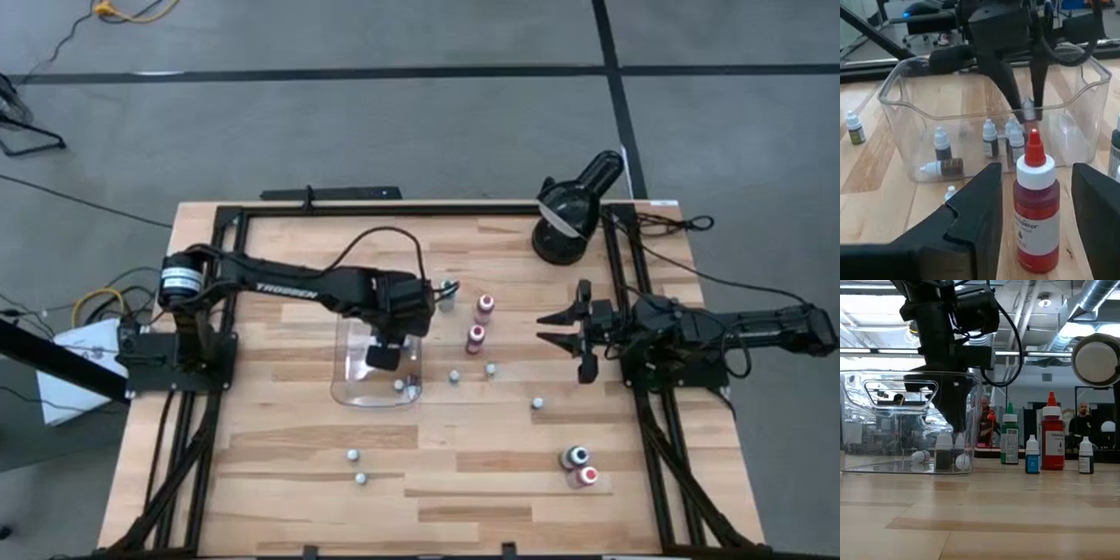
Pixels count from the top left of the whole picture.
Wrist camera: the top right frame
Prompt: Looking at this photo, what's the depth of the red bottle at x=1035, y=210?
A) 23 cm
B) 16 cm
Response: A

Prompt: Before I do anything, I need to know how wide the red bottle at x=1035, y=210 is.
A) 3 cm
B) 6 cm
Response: A

